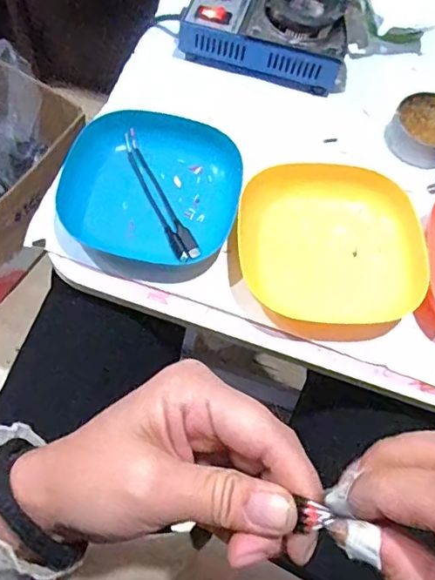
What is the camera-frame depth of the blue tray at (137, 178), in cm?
45.0
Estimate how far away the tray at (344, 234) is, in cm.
42.7
